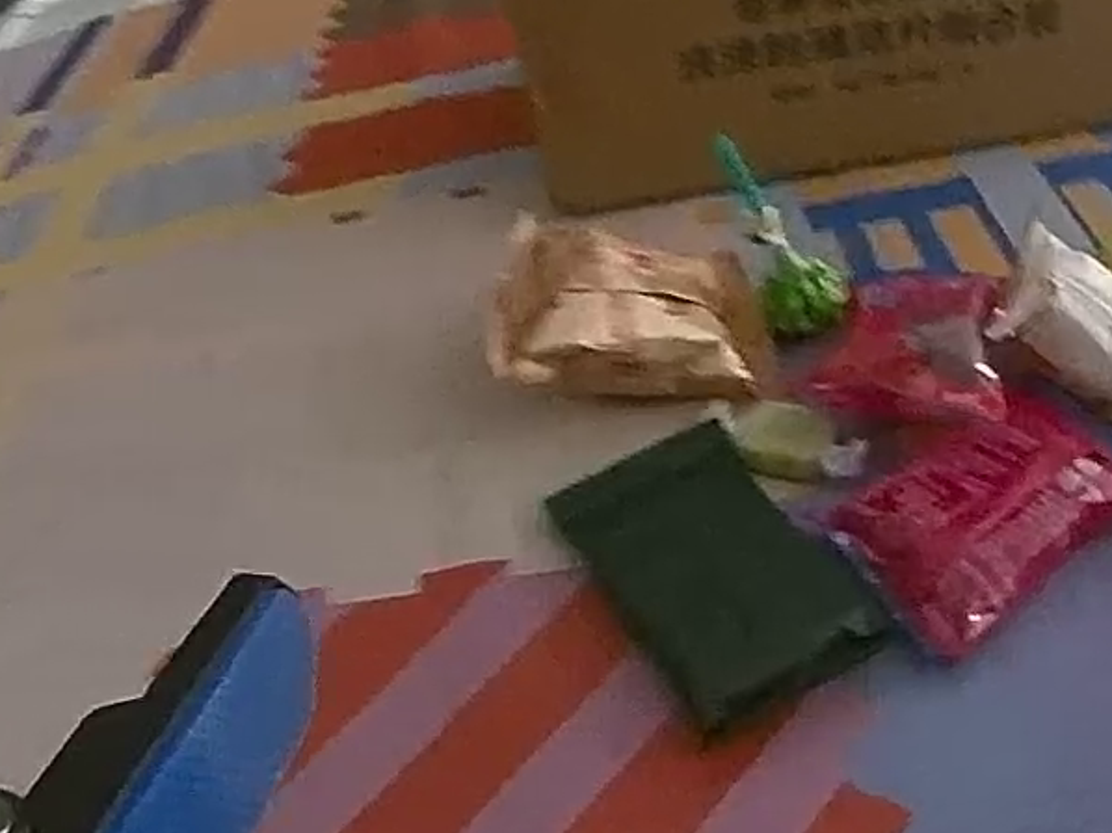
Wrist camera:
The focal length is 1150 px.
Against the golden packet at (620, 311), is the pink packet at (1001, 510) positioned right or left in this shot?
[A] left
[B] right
[B]
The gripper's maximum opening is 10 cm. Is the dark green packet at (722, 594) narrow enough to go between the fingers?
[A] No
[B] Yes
[B]
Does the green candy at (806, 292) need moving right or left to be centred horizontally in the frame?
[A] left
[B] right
[A]
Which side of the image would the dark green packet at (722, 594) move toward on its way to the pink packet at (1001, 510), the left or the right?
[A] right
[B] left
[A]
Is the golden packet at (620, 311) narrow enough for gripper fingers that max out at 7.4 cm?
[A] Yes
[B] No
[A]
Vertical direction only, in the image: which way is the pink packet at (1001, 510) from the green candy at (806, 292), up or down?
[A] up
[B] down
[B]
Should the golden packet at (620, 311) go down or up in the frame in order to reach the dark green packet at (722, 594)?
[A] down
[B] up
[A]
